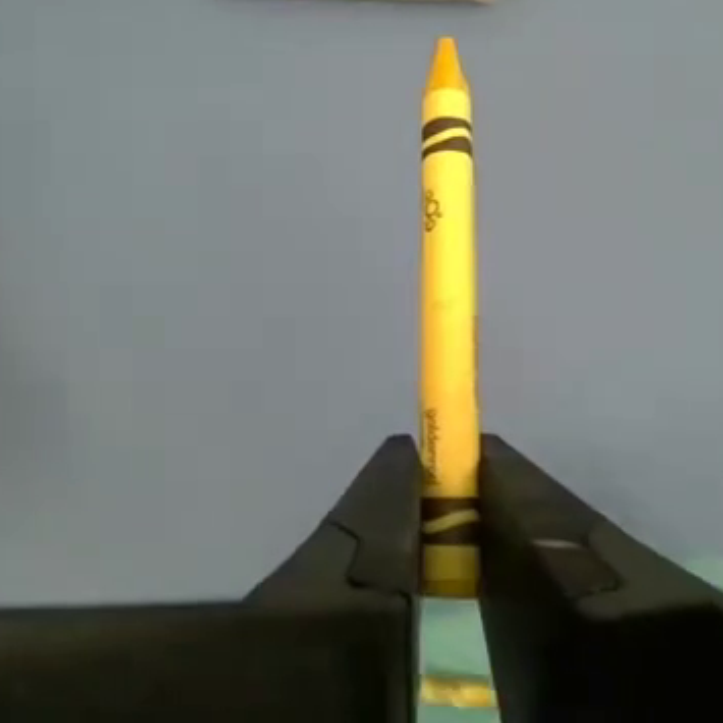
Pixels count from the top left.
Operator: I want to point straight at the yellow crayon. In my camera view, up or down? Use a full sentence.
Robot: To point straight at the yellow crayon, the robot's hand shifts in its camera picture up.
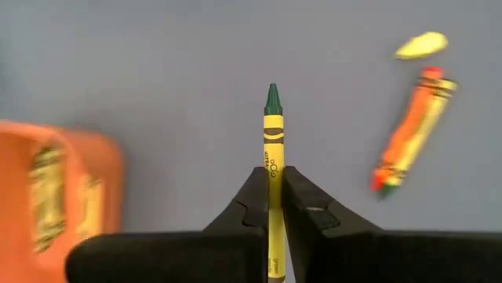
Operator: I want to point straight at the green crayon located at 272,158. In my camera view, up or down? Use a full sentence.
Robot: To point straight at the green crayon located at 272,158, the robot's hand shifts in its camera picture up.
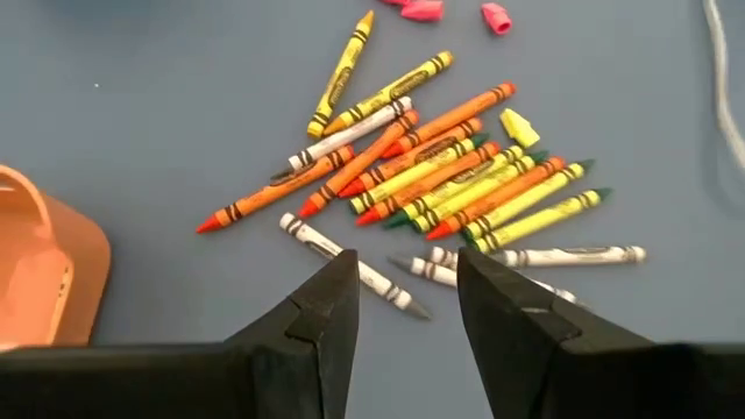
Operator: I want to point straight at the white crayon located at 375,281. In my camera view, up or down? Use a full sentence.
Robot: To point straight at the white crayon located at 375,281, the robot's hand shifts in its camera picture down.
